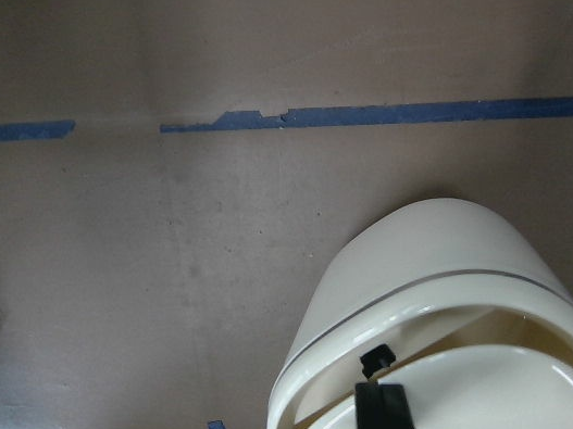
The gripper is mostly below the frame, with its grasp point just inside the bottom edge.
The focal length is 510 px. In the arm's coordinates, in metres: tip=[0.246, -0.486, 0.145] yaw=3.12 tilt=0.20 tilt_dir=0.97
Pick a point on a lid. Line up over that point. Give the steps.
Lid: pixel (491, 392)
Going straight down, the gripper lands at: (380, 383)
Error right in the picture ≈ 0.037 m
Error up in the picture ≈ 0.002 m
Picture right, in the arm's axes = (cos(yaw), sin(yaw)) = (cos(3.12), sin(3.12)) = (-1.000, 0.022)
Picture up, in the arm's axes = (-sin(yaw), cos(yaw)) = (-0.022, -1.000)
Move = error right × picture right + error up × picture up = 0.037 × (-1.000, 0.022) + 0.002 × (-0.022, -1.000) = (-0.037, -0.001) m
New position = tip + move = (0.246, -0.486) + (-0.037, -0.001) = (0.209, -0.487) m
Length of the move = √((-0.037)² + (-0.001)²) = 0.037 m
Already lined up (within 0.02 m)? 0.037 ≥ 0.02, so no
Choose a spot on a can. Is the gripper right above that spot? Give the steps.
Can: pixel (427, 243)
Going straight down, the gripper lands at: (380, 383)
Error right in the picture ≈ 0.018 m
Error up in the picture ≈ 0.037 m
Picture right, in the arm's axes = (cos(yaw), sin(yaw)) = (cos(3.12), sin(3.12)) = (-1.000, 0.022)
Picture up, in the arm's axes = (-sin(yaw), cos(yaw)) = (-0.022, -1.000)
Move = error right × picture right + error up × picture up = 0.018 × (-1.000, 0.022) + 0.037 × (-0.022, -1.000) = (-0.019, -0.037) m
New position = tip + move = (0.246, -0.486) + (-0.019, -0.037) = (0.227, -0.523) m
Length of the move = √((-0.019)² + (-0.037)²) = 0.042 m
Lined up (within 0.02 m)? 0.042 ≥ 0.02, so no
